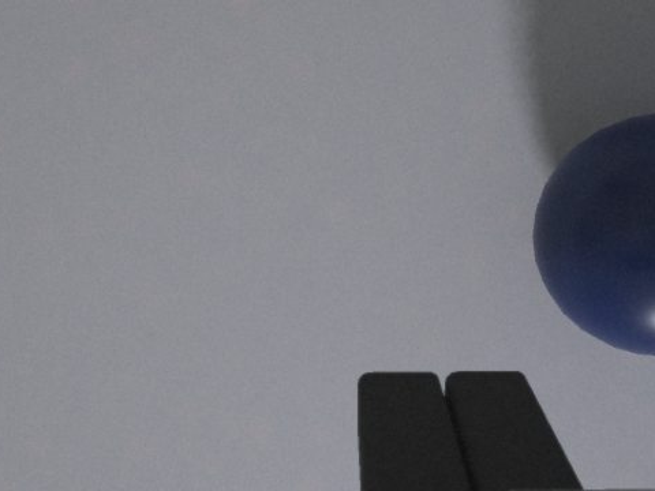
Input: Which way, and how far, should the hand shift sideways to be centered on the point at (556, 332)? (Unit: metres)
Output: Right: 0.045 metres.
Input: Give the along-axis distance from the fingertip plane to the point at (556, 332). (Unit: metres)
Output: About 0.080 metres.
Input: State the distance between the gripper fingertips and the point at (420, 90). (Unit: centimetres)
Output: About 9.4 centimetres.
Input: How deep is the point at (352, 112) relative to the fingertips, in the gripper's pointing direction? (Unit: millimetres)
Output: About 87 millimetres.
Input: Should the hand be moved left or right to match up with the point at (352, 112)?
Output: Left.
